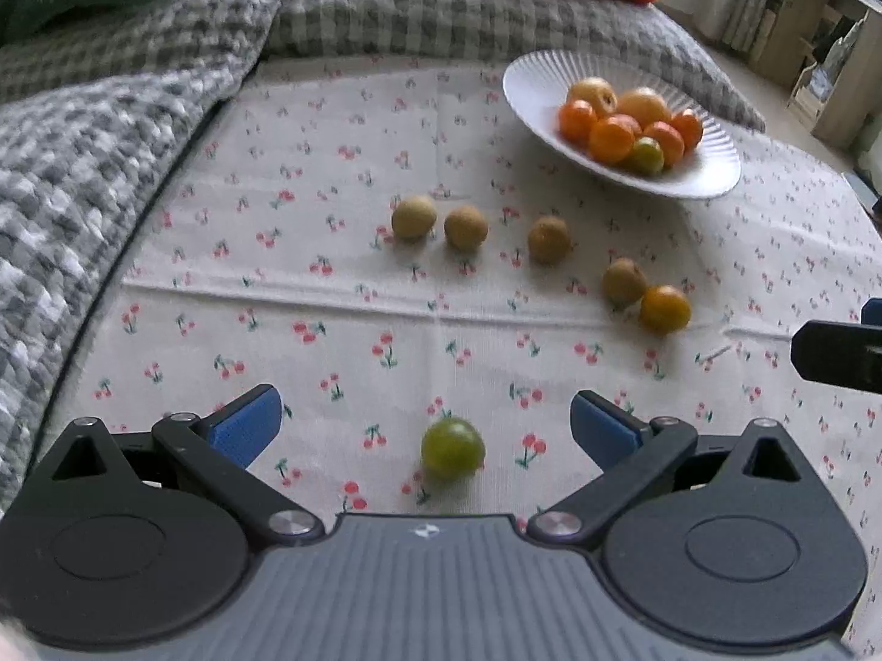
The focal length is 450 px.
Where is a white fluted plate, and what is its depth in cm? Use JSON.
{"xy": [536, 79], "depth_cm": 36.0}
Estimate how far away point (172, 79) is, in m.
0.307
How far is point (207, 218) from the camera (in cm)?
28.1
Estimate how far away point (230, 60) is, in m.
0.352
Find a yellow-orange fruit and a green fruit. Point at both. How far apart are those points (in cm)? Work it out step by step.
Yellow-orange fruit: pixel (665, 309), depth ≈ 23.8 cm
Green fruit: pixel (453, 447), depth ≈ 18.5 cm
Offset in the image plane ≈ 14.0 cm
Depth offset = 23.8 − 18.5 = 5.3 cm
Straight-line distance = √(offset in the image plane² + depth offset²) = √(14.0² + 5.3²) = 15.0 cm
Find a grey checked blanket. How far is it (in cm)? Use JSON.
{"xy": [75, 127], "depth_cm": 24.4}
